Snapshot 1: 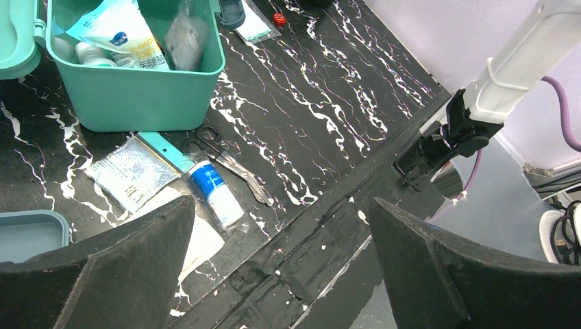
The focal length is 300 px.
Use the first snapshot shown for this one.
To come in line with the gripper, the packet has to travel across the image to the right.
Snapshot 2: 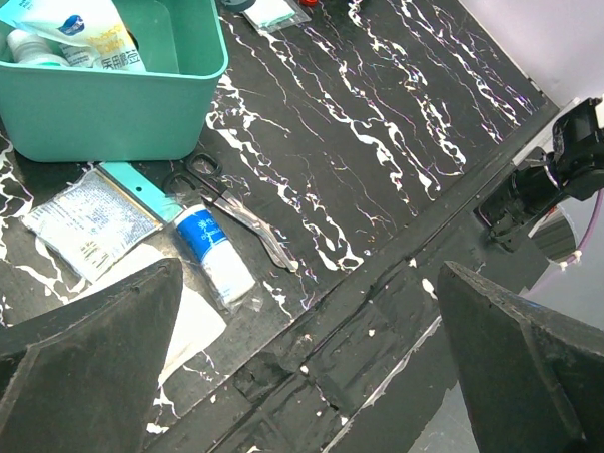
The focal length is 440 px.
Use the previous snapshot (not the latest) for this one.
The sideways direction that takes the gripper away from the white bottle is right.
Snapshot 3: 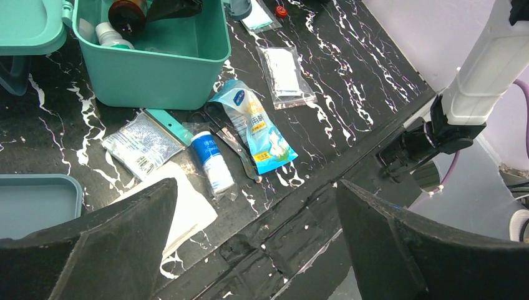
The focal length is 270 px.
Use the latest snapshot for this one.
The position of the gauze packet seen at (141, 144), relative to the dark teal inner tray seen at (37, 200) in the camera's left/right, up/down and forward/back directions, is 3.5 in to the right, 2.5 in up and 2.2 in forward.
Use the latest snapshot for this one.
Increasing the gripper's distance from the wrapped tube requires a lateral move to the right.
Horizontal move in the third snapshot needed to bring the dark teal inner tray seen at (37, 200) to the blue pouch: right.
